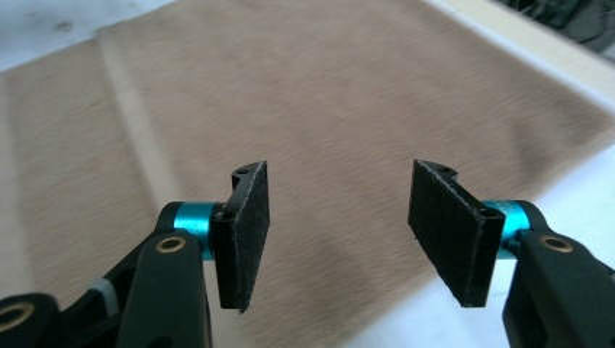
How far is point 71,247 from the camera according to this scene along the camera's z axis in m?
0.190

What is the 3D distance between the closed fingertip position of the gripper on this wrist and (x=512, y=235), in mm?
56

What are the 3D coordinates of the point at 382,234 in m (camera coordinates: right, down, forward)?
(0.045, 0.036, 0.188)

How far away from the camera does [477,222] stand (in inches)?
2.81

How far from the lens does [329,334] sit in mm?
160

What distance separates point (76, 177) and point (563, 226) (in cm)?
31.8

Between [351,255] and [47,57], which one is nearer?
[351,255]

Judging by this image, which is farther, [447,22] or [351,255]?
[447,22]

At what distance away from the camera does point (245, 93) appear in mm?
256

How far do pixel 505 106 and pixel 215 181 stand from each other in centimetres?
22.3

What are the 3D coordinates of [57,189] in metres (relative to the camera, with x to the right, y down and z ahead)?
(-0.170, 0.011, 0.213)

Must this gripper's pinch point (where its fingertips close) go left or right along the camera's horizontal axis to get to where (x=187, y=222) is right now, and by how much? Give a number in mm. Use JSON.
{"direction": "left", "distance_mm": 37}

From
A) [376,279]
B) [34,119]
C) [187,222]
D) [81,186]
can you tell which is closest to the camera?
[187,222]

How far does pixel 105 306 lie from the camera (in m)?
0.063

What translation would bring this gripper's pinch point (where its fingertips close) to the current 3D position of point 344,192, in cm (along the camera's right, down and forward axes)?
(1.5, 0.5, 9.2)

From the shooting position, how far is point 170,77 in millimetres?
270

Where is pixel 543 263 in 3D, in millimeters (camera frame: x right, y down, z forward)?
(46, 17, 61)

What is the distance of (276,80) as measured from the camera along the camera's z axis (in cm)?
26.3

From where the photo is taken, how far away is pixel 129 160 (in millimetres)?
224

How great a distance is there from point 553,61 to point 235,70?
0.272m

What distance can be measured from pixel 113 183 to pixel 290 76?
6.16 inches

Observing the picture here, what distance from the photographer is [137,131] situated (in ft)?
0.782

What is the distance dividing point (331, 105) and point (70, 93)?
221 mm

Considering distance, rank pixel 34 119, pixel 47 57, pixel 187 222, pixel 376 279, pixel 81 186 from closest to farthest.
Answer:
pixel 187 222 → pixel 376 279 → pixel 81 186 → pixel 34 119 → pixel 47 57

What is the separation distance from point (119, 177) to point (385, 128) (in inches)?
7.50

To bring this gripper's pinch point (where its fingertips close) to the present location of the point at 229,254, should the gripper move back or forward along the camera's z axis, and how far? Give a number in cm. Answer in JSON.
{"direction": "back", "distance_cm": 3.9}

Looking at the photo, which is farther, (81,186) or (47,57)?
(47,57)
